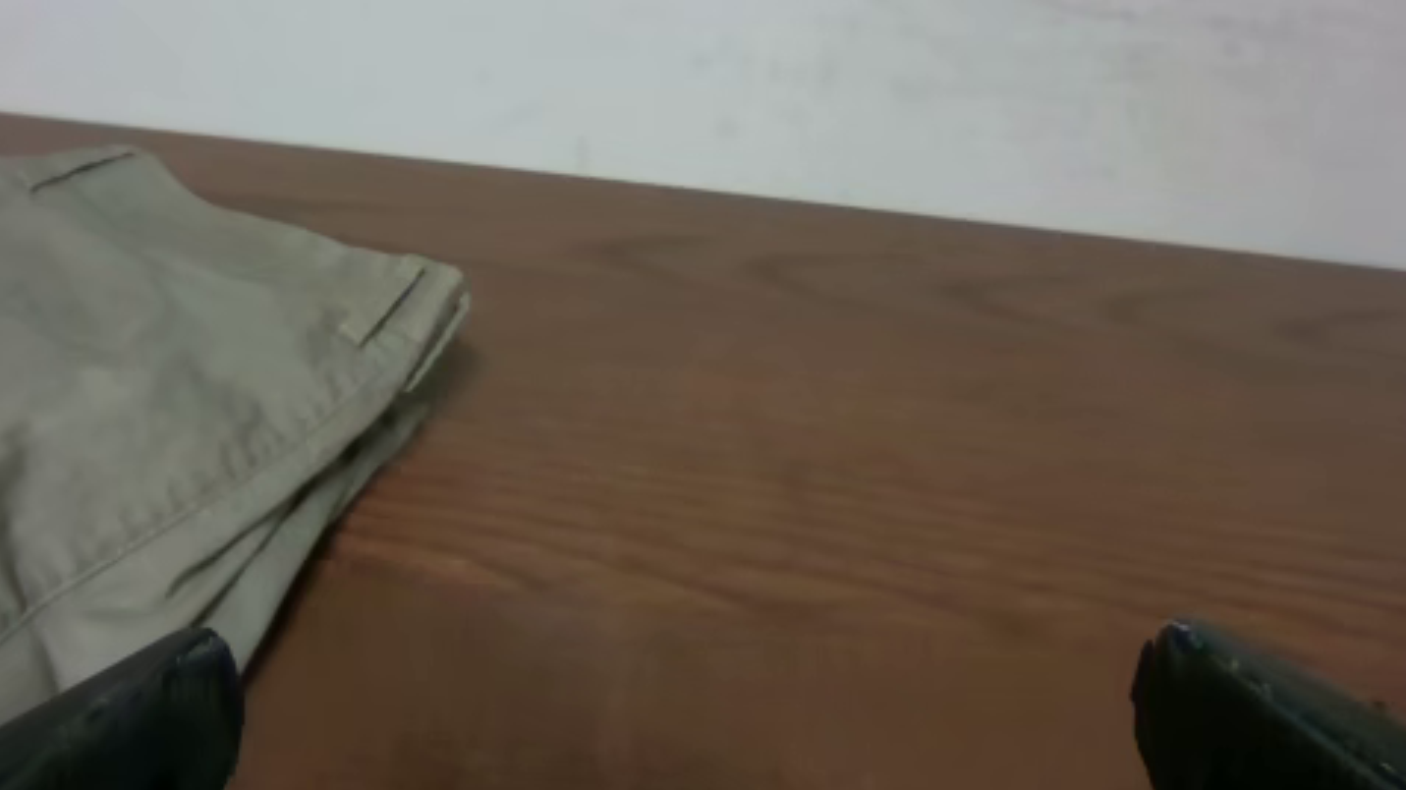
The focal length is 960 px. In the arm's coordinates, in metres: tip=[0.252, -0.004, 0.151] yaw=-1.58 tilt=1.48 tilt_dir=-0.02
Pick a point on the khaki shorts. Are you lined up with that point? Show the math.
Khaki shorts: pixel (7, 455)
Spot straight below the gripper: below the image
Gap right in the image: about -0.174 m
Gap up in the image: about 0.139 m
Image right, in the arm's axes = (cos(yaw), sin(yaw)) = (cos(-1.58), sin(-1.58)) = (-0.009, -1.000)
Image up, in the arm's axes = (-sin(yaw), cos(yaw)) = (1.000, -0.009)
Move = gap right * image right + gap up * image up = -0.174 * (-0.009, -1.000) + 0.139 * (1.000, -0.009) = (0.141, 0.173) m
Target = tip + move = (0.252, -0.004) + (0.141, 0.173) = (0.393, 0.169) m
Distance to move = sqrt(0.141^2 + 0.173^2) = 0.223 m
Lined up (within 0.02 m)? 0.223 >= 0.02, so no
